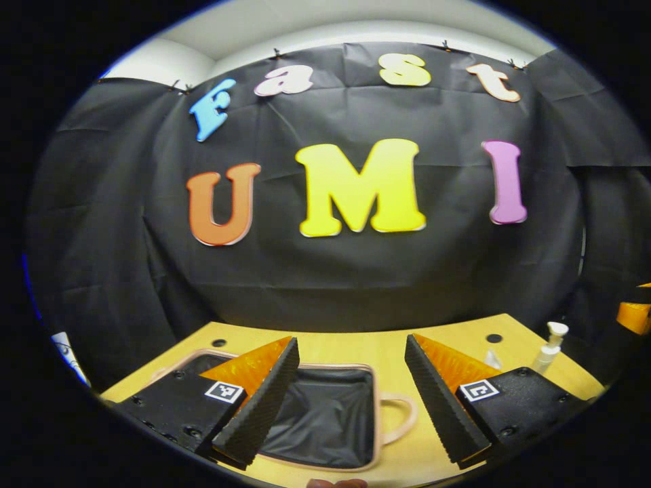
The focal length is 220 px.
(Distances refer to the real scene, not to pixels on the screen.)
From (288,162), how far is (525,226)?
714mm

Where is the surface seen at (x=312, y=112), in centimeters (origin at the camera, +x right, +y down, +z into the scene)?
(-5.6, -44.5, 53.0)

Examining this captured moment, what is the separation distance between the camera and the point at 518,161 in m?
0.397

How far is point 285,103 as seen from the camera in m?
0.546

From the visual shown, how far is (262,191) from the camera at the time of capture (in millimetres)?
577

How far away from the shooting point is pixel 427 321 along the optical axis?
20.39 inches

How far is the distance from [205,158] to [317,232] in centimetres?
51.8

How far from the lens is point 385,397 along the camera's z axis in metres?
0.268

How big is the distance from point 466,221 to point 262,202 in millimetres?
554

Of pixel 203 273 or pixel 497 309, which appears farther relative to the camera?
pixel 203 273

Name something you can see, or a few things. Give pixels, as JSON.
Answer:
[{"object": "pump bottle", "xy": [548, 345]}, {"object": "suitcase", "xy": [323, 420]}]

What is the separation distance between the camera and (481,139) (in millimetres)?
424

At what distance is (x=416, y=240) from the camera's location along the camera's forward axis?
495 mm

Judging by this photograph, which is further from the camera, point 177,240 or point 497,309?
point 177,240

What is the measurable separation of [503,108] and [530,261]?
1.944ft

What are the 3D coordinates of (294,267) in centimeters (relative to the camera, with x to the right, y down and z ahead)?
(-8.4, 7.1, 57.2)

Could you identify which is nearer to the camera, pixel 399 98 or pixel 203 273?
pixel 399 98

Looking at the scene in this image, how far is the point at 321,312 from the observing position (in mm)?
574
